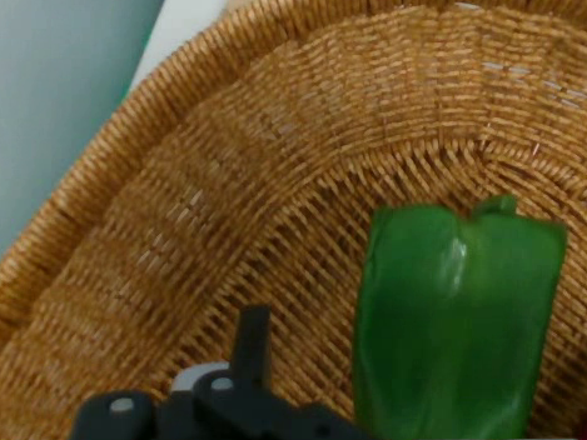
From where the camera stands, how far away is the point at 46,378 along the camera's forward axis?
0.962 feet

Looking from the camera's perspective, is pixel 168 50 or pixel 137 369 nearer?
pixel 137 369

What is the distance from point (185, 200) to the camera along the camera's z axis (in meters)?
0.29

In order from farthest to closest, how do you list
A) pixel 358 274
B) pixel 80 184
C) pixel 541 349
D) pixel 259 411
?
pixel 358 274
pixel 80 184
pixel 541 349
pixel 259 411

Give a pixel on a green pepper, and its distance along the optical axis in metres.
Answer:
[458,319], 0.222 metres

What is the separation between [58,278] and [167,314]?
0.05 metres

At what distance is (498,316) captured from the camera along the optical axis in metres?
0.22

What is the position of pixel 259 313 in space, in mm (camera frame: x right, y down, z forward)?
(-8, 22, 175)

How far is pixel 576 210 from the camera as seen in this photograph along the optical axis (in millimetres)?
281

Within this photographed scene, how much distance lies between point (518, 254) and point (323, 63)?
0.10 meters

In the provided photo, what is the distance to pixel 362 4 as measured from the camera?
9.86 inches

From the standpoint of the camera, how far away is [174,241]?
29.7 cm

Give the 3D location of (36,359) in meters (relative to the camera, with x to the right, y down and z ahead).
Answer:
(-0.095, 0.052, 0.285)

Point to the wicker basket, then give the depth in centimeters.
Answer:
[162,225], 29.1 centimeters

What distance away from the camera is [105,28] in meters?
0.57

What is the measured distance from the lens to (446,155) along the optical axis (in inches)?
11.58

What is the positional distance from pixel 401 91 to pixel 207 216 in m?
0.09

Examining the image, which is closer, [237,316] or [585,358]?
[585,358]

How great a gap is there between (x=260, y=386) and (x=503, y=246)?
0.368ft
